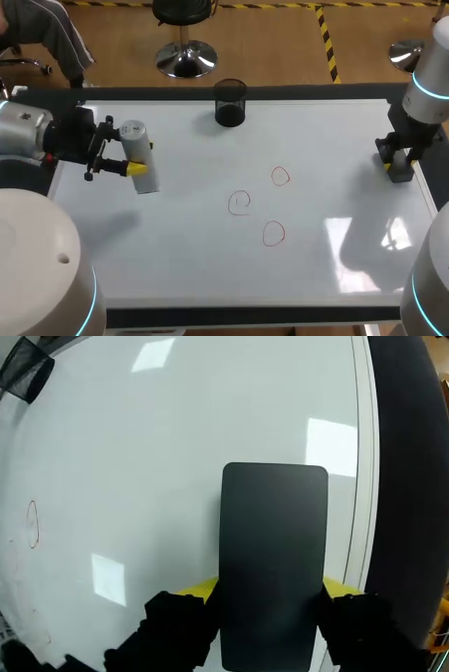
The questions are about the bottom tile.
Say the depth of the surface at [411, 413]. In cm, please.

11.0

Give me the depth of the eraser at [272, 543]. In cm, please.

8.6

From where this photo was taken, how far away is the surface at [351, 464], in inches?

4.7

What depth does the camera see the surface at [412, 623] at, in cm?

10.2

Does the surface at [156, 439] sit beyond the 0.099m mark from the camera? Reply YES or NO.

YES

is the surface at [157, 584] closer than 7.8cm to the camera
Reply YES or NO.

NO

